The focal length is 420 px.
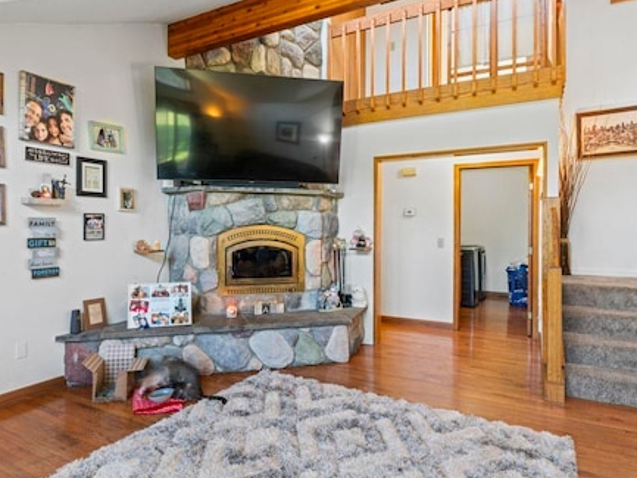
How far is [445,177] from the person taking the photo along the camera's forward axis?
5.10m

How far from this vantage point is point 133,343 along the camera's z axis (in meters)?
3.11

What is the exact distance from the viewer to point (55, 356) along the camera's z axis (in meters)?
2.97

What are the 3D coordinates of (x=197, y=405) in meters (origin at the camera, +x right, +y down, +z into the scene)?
(-0.78, 1.07, 2.67)

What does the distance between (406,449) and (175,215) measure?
2700 millimetres

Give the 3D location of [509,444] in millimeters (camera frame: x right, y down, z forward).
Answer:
(996, 1079, 2265)

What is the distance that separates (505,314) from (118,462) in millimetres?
5287

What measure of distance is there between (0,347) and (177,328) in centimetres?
114

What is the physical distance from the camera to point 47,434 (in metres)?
2.31

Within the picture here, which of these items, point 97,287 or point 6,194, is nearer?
point 6,194

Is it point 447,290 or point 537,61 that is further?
point 447,290

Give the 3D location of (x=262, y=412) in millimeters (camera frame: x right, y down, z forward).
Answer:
(-353, 1076, 2596)

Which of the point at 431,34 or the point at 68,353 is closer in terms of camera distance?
the point at 68,353

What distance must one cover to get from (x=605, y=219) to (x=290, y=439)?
3.89m

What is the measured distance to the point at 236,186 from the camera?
3724mm

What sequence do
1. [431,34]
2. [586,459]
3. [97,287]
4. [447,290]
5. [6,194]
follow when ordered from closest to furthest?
[586,459]
[6,194]
[97,287]
[431,34]
[447,290]

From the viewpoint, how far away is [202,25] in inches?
137

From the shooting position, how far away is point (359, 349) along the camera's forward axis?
13.4 ft

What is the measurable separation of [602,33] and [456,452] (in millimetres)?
4366

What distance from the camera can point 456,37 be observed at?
3.98 meters

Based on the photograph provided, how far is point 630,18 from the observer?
4225mm

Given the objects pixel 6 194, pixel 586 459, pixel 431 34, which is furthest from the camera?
pixel 431 34

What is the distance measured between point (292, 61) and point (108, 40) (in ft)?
6.21
